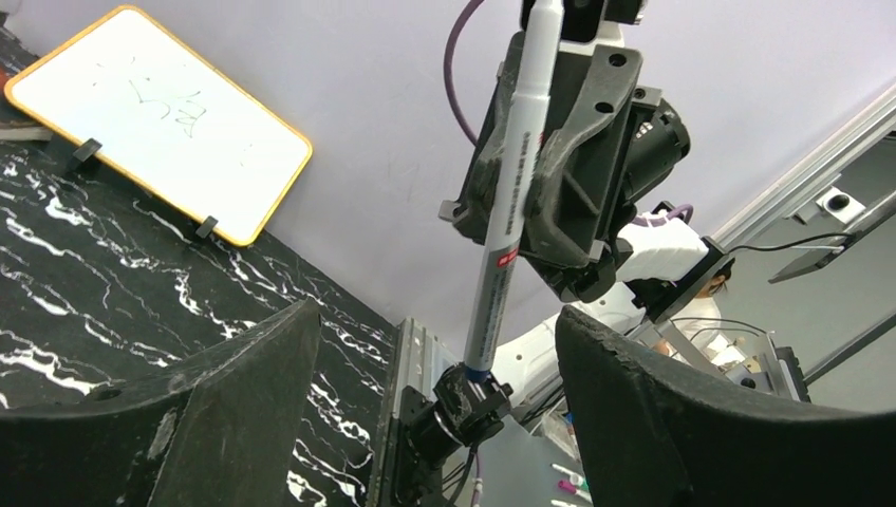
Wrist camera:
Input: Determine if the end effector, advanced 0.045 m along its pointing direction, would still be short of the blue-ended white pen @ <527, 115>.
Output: Nope
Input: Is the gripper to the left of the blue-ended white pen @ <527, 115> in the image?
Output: Yep
